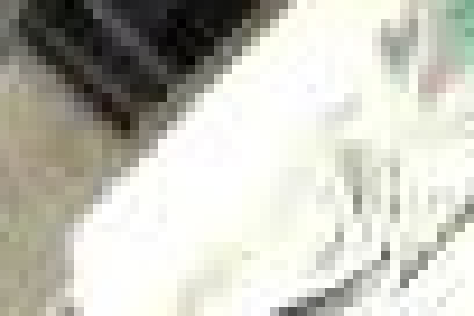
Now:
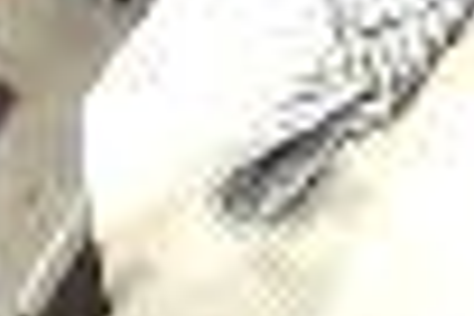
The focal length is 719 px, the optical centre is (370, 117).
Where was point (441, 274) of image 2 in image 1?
out of view
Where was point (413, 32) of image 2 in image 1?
[423, 214]
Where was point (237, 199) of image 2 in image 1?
out of view
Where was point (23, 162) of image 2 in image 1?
out of view
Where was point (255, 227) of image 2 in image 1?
out of view
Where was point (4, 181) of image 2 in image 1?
out of view
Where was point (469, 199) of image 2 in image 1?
out of view
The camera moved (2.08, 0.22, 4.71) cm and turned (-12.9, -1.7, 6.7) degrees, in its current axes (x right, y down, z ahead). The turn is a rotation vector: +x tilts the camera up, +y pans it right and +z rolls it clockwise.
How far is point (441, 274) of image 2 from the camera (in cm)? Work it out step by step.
Match in image 1: out of view, so can't triangulate
Estimated depth ≈ 23.7 cm
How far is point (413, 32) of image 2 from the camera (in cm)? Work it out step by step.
Match in image 1: (423, 214)
Lens distortion: small
Corrected for the turn = (423, 214) rotated by (12.9, 1.7, -6.7) degrees = (446, 44)
Disparity in x = 446 - 413 = 33 px
Pixels from centre = 446 - 370 = 76 px
Depth = (focal length × move right - pixels from centre × move ahead) / disparity = (719 × 2.08 - 76 × 4.71) / 33 = (1495.52 - 357.96) / 33 = 1137.56 / 33 = 34.5 cm
